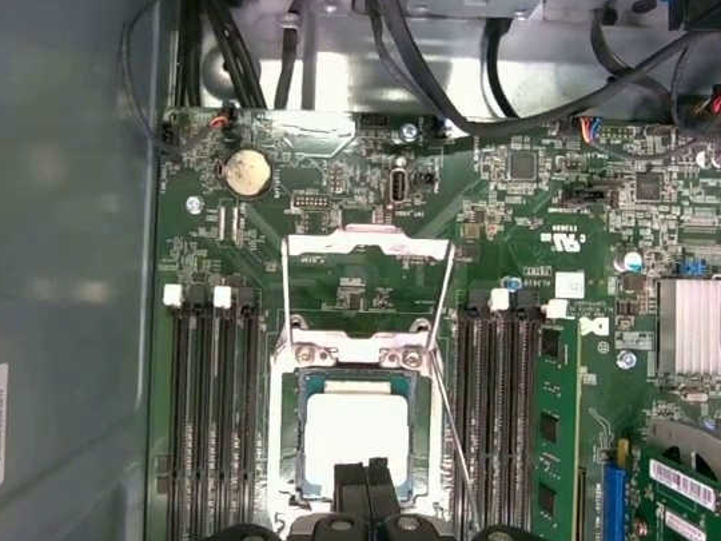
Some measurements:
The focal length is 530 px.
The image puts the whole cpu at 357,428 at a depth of 224mm.
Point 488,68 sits 251mm from the camera.
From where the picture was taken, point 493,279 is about 239mm away.
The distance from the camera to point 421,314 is 236mm.
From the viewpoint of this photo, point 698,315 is 235mm away.
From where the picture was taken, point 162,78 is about 235mm away.
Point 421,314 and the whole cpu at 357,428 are 56mm apart.
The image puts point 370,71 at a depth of 253mm.
